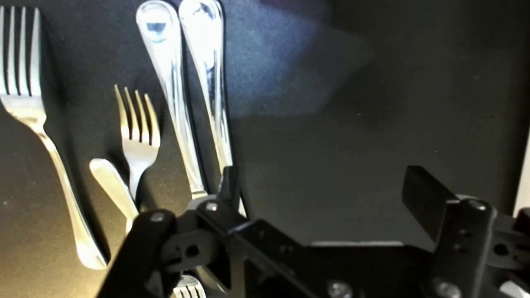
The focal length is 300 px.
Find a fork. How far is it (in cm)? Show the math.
Position in the image: (140, 141)
Edges: (121, 143), (159, 137)
Size in pixels = sqrt((159 - 121)**2 + (143 - 137)**2) = 38 px
True size ~ 2.7 cm
Depth = focal length * true size / size in pixels = 300 * 2.7 / 38 = 21.3 cm
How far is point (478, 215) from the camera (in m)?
0.11
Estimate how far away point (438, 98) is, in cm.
17.5
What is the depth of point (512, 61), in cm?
16.3
